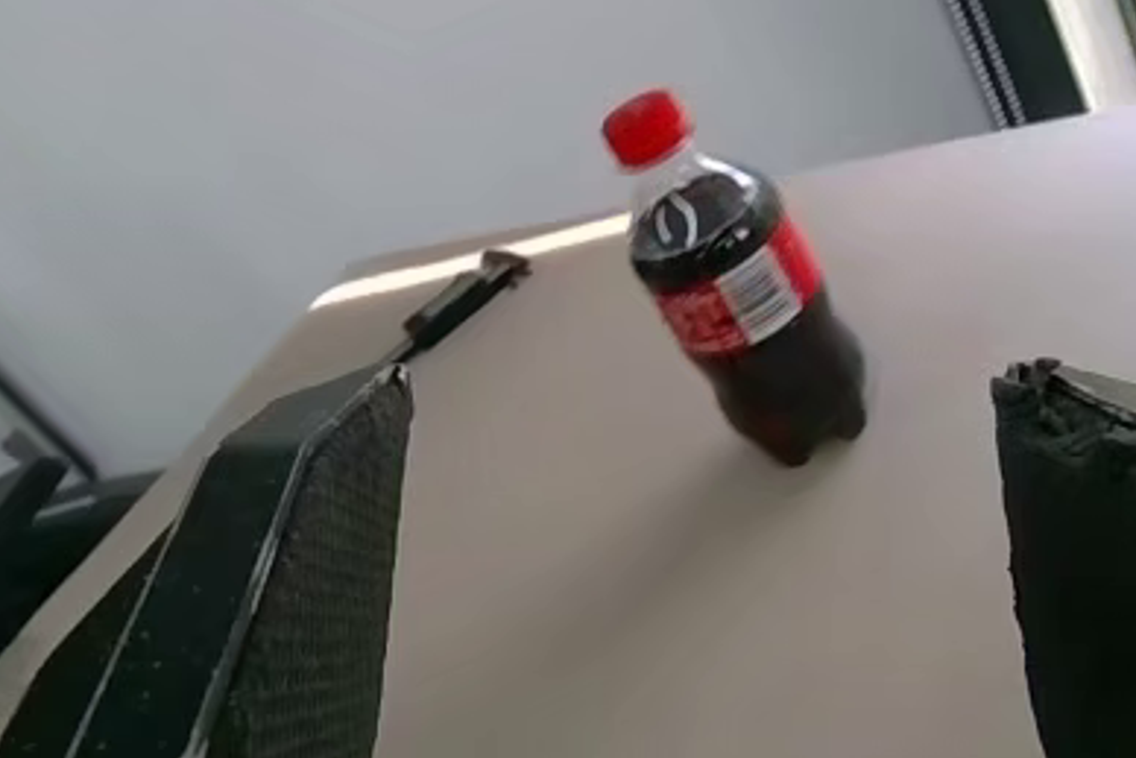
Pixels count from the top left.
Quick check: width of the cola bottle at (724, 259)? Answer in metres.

0.057

